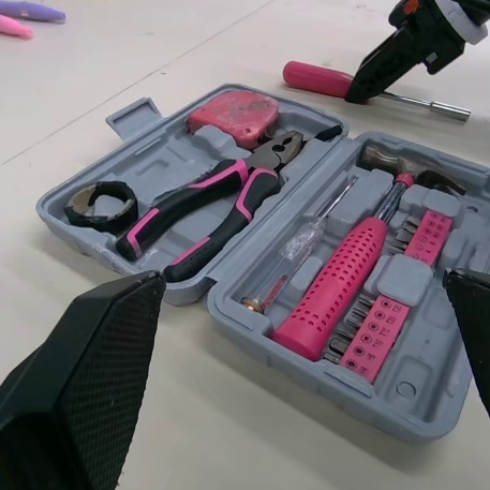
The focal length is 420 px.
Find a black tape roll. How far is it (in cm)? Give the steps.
Location: (116, 223)
Endpoints: (64, 208), (137, 208)
Size in pixels = 137 - 64 = 73 px
Physical size ≈ 4.1 cm
Depth = focal length × physical size / size in pixels = 420 × 4.1 / 73 = 23.6 cm
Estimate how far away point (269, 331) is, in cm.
18.5
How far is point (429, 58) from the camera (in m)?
0.326
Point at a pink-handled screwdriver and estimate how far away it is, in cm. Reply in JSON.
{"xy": [303, 76], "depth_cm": 38.0}
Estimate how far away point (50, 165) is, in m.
0.295
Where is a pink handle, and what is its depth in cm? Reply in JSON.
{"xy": [307, 330], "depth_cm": 18.2}
